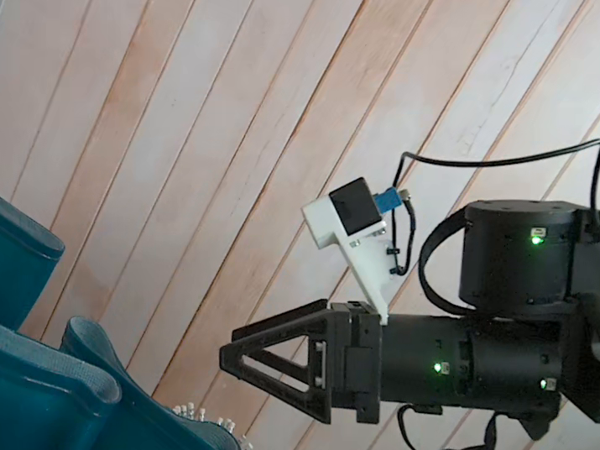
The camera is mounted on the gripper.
Query: the depth at pixel 53,103 (centimetres)? No need to be exact.
Result: Maybe 72 centimeters.
Query: Tell me the distance between the camera and pixel 518,274. In centimetres, please. No need to be exact.
Result: Roughly 39 centimeters.
Query: Length of the straight line joining pixel 518,274 and pixel 471,110 (centimetres)? No need to be exact.
Result: Around 37 centimeters, point to point.
Query: Pixel 417,46 and pixel 331,337: which of them is farther from the lens?
Result: The more distant is pixel 417,46.
Query: What distance separates pixel 146,244 from the camera (centimetres)? No need to be exact.
Result: I'd say 75 centimeters.
